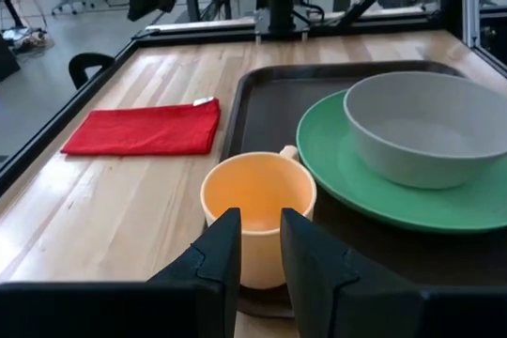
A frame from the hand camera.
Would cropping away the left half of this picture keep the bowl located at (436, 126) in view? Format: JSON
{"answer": "yes"}
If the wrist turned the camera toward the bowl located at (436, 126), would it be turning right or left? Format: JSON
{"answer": "right"}
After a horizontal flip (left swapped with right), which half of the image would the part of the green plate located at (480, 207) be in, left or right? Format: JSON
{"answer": "left"}
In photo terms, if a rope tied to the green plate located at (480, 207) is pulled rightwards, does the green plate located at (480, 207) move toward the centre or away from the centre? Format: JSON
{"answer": "away from the centre"}
